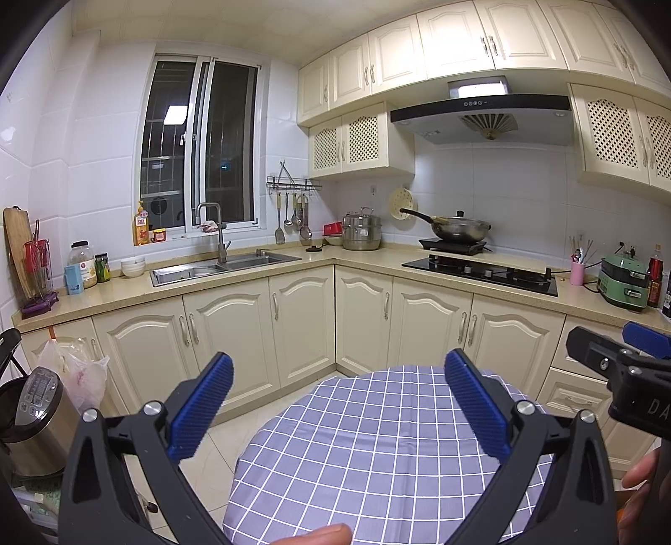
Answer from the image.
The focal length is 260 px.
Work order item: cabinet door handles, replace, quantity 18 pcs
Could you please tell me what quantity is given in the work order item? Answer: 18 pcs
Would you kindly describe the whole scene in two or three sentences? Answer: This is a corner kitchen with cream cupboards above and below a beige worktop, which holds a sink, pots, utensils and a hob beneath an extractor hood. A table with a cloth over it stands in the foreground. Black gripper arms with blue pads reach in from the bottom of the view, and it looks dark outside the window.
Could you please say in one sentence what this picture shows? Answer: It shows a kitchen with cream cabinets, a sink under a window and a gas hob, seen from behind black and blue grippers.
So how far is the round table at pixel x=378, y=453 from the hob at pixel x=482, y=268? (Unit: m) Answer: 0.97 m
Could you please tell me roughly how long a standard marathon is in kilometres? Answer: About 42.2 kilometres
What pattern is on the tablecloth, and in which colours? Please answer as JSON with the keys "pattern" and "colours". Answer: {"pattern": "grid", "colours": ["purple-blue", "white"]}
